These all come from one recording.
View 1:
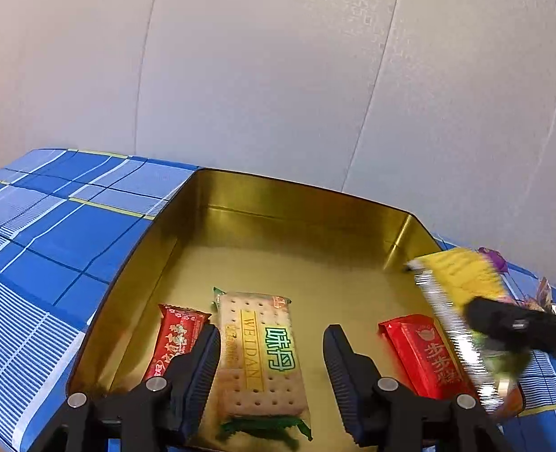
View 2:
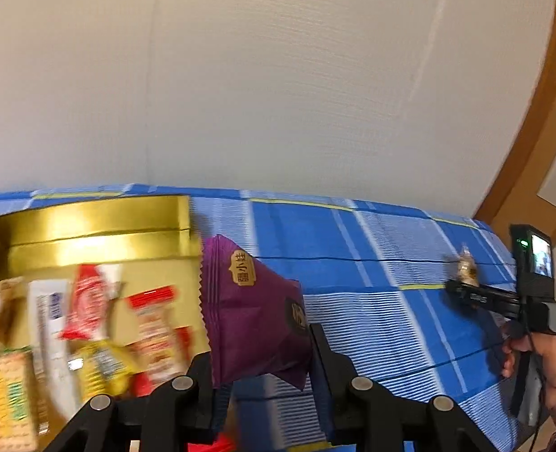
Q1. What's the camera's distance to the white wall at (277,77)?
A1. 335 mm.

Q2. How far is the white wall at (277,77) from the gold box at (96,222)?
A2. 286 mm.

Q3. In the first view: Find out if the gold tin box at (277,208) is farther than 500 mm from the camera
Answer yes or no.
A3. No.

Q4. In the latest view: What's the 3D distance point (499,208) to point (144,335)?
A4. 848 mm.

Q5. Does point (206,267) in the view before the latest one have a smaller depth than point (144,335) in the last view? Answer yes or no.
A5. No.

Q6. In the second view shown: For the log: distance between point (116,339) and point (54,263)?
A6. 127 mm.

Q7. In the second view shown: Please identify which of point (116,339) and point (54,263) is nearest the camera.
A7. Point (116,339).

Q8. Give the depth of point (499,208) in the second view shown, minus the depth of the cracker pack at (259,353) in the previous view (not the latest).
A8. 449 mm.

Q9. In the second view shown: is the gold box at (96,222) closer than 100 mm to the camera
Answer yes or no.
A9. No.

